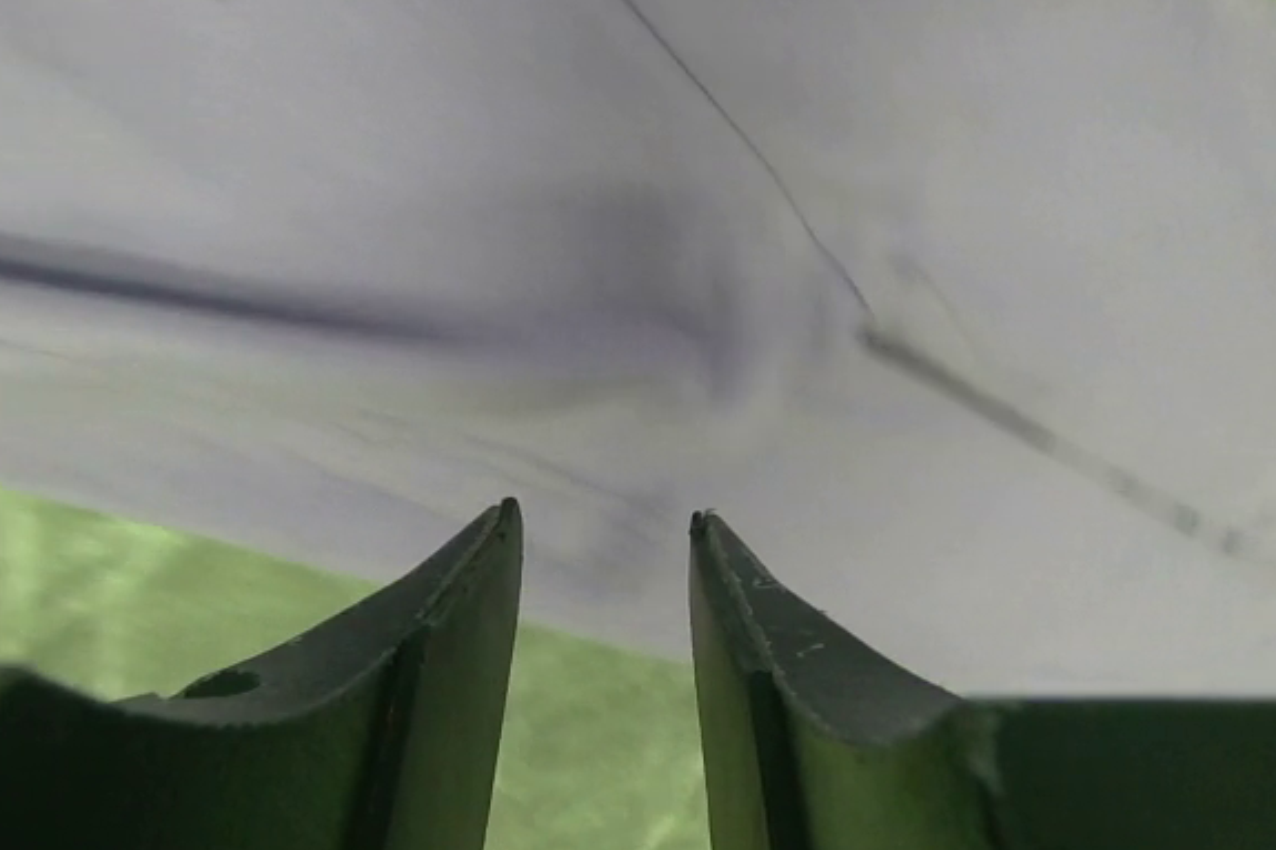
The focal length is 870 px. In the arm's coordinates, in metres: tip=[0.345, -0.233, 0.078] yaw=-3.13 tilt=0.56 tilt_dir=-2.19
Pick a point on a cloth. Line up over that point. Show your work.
Cloth: pixel (367, 209)
Where the gripper would land: (520, 387)
Error right in the picture ~ -0.029 m
Error up in the picture ~ 0.043 m
Picture right, in the arm's axes = (cos(yaw), sin(yaw)) = (cos(-3.13), sin(-3.13)) = (-1.000, -0.012)
Picture up, in the arm's axes = (-sin(yaw), cos(yaw)) = (0.012, -1.000)
Move = error right * picture right + error up * picture up = -0.029 * (-1.000, -0.012) + 0.043 * (0.012, -1.000) = (0.030, -0.043) m
Target = tip + move = (0.345, -0.233) + (0.030, -0.043) = (0.375, -0.276) m
Distance to move = sqrt(0.030**2 + (-0.043)**2) = 0.052 m
Lined up to begin with (within 0.02 m)? 0.052 >= 0.02, so no
